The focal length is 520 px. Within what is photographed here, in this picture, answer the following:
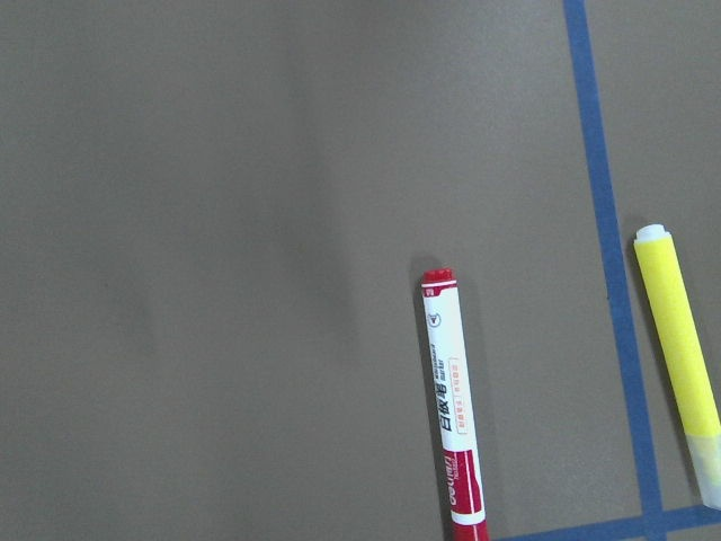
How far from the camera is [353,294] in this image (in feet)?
0.779

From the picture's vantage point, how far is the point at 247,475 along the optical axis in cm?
23.7

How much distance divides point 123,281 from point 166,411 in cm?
6.2

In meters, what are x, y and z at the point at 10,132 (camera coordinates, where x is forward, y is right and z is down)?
(0.233, -0.157, -0.063)

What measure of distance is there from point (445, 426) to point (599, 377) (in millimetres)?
77

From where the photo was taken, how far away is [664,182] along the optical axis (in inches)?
9.48

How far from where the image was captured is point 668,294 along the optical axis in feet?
0.749

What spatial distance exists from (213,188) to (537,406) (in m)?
0.178

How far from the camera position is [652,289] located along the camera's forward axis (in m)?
0.232

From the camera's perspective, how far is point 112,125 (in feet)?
0.768

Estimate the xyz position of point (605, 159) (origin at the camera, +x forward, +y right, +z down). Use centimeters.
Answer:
(24.0, 11.2, -5.2)

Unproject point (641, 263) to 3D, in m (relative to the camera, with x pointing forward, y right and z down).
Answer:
(0.234, 0.126, -0.004)

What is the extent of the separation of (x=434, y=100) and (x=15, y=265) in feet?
0.664

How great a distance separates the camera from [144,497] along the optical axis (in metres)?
0.235

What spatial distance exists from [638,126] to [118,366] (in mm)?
261

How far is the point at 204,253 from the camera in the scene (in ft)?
0.773

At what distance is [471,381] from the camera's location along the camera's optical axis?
23.9 cm

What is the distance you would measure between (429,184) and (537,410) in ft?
0.377
